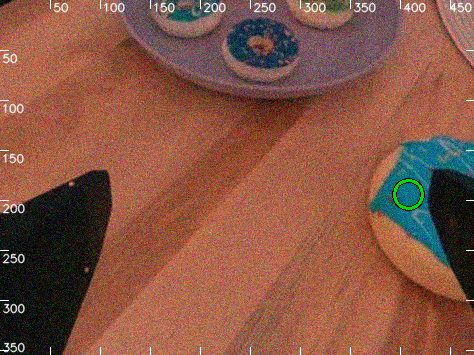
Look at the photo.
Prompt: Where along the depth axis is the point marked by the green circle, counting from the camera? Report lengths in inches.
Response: about 8.0 in

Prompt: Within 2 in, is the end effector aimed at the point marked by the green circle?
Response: no

